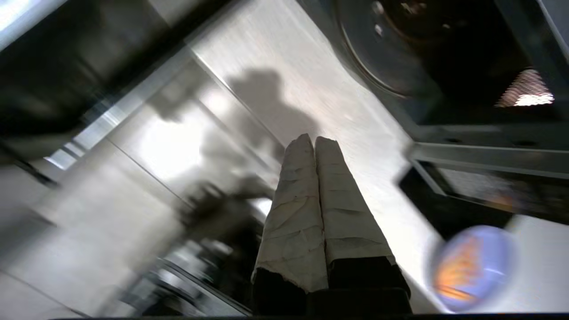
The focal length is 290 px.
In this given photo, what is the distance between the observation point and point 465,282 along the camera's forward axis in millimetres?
625

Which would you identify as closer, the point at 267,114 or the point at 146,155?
the point at 267,114

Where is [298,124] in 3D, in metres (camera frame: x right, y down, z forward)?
(0.022, -0.065, 0.463)

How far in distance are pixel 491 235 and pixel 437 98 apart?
358mm

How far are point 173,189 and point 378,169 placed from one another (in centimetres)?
83.7

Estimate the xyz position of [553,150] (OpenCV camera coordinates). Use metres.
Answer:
(0.275, -0.015, 0.296)

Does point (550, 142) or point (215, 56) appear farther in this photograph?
point (215, 56)

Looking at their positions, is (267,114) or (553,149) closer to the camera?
(553,149)

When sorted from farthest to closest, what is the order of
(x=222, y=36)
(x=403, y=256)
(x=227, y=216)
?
(x=227, y=216) → (x=403, y=256) → (x=222, y=36)

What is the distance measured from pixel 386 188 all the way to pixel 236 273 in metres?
0.749

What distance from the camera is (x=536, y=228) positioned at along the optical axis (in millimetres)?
702

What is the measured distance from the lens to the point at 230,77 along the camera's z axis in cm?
41.7

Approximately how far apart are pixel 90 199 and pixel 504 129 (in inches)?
47.84

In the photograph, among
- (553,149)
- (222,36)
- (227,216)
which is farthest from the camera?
(227,216)

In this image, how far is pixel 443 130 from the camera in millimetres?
417

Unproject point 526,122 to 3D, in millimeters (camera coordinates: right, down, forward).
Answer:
(261, -46, 312)

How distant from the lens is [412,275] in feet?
1.908

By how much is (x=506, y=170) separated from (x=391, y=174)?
0.197 m

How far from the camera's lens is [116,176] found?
1.053m

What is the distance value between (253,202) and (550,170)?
86.5cm

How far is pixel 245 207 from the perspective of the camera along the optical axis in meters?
1.057

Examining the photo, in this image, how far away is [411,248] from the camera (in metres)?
0.574

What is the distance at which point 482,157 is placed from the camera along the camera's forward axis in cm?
37.5
